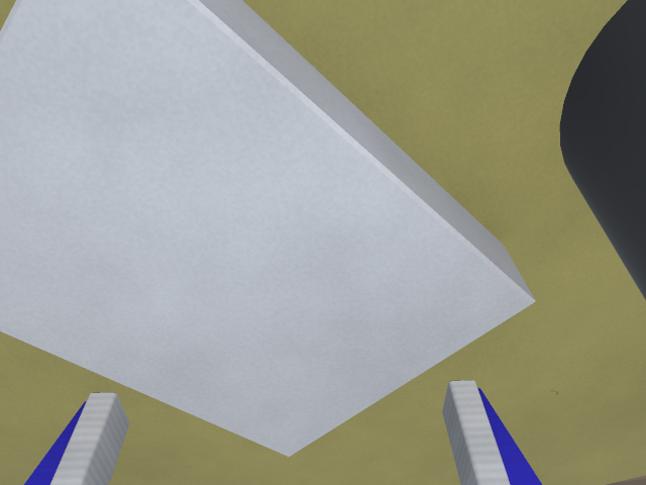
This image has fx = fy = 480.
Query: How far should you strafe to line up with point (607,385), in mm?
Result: 102mm right
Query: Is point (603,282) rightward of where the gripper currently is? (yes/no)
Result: yes
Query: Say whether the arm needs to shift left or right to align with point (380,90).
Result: right
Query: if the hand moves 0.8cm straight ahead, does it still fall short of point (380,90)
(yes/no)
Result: yes
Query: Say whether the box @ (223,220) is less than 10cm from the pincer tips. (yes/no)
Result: yes
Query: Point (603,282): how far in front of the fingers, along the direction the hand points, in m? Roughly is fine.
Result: 0.02m
